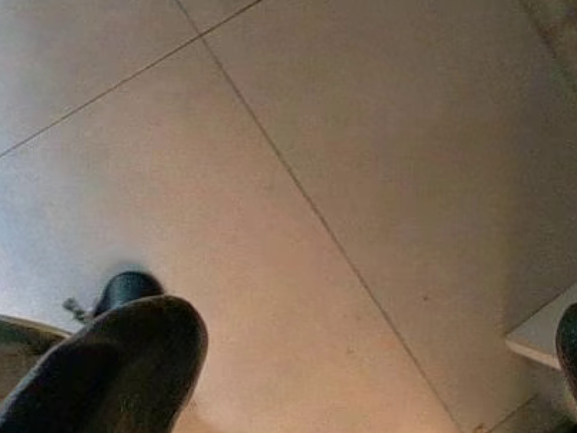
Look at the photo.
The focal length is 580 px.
What depth would a depth sensor at the camera report for the surface at (549, 43)? A rough figure will do.
715 millimetres
What depth would a depth sensor at the camera report for the surface at (321, 264)? A rough figure will do.
680 millimetres
What depth would a depth sensor at the camera report for the surface at (366, 201)? A rough figure will do.
686 millimetres
What depth would a depth sensor at the camera report for the surface at (554, 419)? A rough figure will do.
694 millimetres
What depth would a depth sensor at the camera report for the surface at (279, 103)? A rough figure will do.
679 millimetres
What depth would a depth sensor at the camera report for the surface at (221, 429)? A rough figure will do.
667 millimetres
